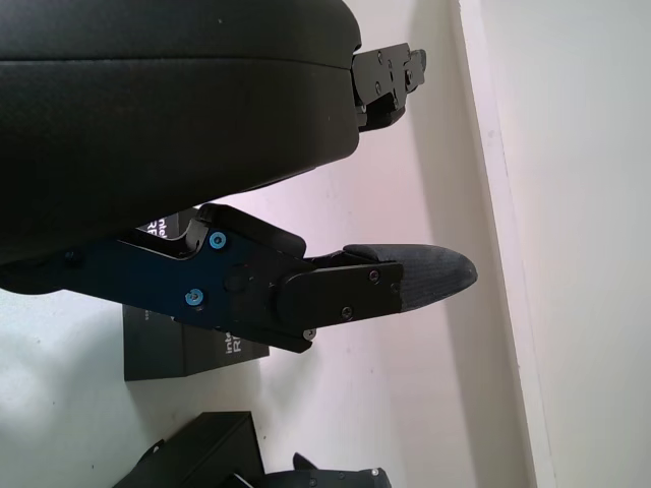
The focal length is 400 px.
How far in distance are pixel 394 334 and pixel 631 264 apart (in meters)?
0.277

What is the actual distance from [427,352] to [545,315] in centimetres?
14.4

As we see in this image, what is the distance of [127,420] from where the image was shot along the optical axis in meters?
0.179

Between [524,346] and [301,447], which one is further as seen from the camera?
[524,346]

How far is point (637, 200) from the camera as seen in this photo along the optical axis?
43.5cm

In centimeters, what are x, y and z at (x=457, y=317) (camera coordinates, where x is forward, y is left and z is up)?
(48.7, -16.2, -9.4)

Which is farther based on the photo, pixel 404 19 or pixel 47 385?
pixel 404 19

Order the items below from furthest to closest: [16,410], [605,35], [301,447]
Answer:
1. [605,35]
2. [301,447]
3. [16,410]

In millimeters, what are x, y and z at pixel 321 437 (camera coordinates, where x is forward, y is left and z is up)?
(341, 2, -169)

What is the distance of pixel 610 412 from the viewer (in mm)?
453

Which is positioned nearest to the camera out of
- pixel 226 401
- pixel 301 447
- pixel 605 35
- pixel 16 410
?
pixel 16 410

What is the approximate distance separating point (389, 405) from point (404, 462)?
0.076 m

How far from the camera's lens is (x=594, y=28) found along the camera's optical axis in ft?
1.427

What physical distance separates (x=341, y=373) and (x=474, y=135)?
0.301 m

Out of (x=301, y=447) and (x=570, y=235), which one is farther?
(x=570, y=235)

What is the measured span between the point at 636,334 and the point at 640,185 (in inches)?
6.56

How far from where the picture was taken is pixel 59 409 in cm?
15.4

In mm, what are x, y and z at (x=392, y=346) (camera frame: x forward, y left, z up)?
(506, -86, -134)

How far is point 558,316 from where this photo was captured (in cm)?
46.0

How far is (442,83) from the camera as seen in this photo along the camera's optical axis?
0.470m

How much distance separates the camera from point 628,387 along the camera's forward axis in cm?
44.8

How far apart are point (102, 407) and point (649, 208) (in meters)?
0.534

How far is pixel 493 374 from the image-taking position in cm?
48.1
